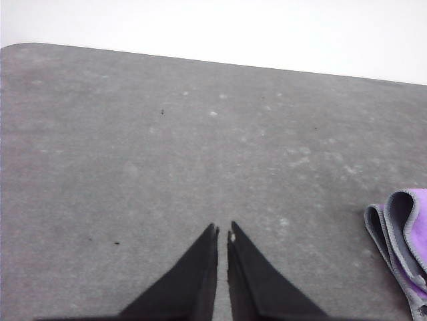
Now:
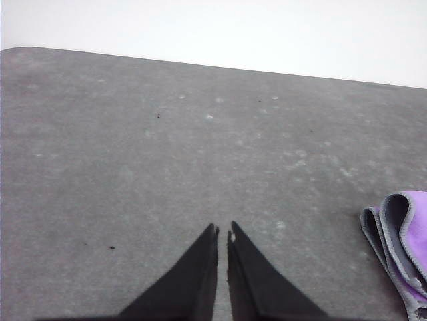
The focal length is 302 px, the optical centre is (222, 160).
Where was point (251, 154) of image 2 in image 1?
[255, 150]
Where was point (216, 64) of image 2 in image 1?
[220, 60]
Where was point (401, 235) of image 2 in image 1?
[406, 232]
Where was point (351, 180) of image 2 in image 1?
[355, 178]
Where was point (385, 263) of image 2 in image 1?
[389, 261]
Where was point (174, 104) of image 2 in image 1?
[178, 101]
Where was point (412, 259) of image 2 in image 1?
[416, 256]
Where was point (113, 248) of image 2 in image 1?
[117, 243]
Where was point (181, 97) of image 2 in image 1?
[185, 93]
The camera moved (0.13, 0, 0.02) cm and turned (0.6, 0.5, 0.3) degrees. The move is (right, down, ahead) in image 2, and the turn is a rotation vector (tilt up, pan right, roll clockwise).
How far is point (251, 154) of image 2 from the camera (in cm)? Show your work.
Match in image 1: (255, 150)
Lens distortion: small
With the camera's turn undone = (255, 150) rotated by (-0.6, -0.5, -0.3) degrees = (252, 153)
Parallax in x = 252 - 251 = 1 px, too small to triangulate
Depth ≈ 40.1 cm
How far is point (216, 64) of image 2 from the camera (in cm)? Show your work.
Match in image 1: (220, 60)
Lens distortion: small
With the camera's turn undone = (220, 60) rotated by (-0.6, -0.5, -0.3) degrees = (217, 64)
Parallax in x = 217 - 216 = 1 px, too small to triangulate
Depth ≈ 70.1 cm
